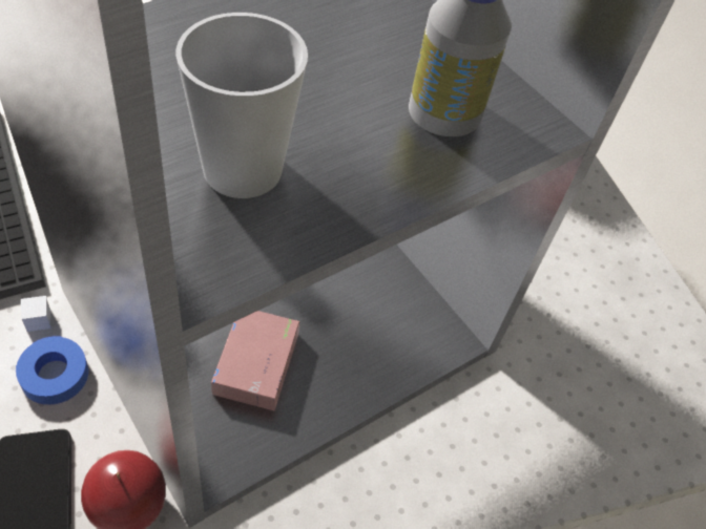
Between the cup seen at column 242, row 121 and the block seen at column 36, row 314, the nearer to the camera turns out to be the cup.
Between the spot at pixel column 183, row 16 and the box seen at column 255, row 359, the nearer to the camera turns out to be the spot at pixel column 183, row 16.
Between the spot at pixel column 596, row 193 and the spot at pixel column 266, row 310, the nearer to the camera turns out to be the spot at pixel column 266, row 310.
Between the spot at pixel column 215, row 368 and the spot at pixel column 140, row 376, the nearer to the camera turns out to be the spot at pixel column 140, row 376.
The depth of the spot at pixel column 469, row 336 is 83.5 centimeters.
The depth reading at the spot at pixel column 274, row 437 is 73.9 centimeters.
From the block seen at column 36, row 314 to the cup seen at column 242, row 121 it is 44.7 centimeters.
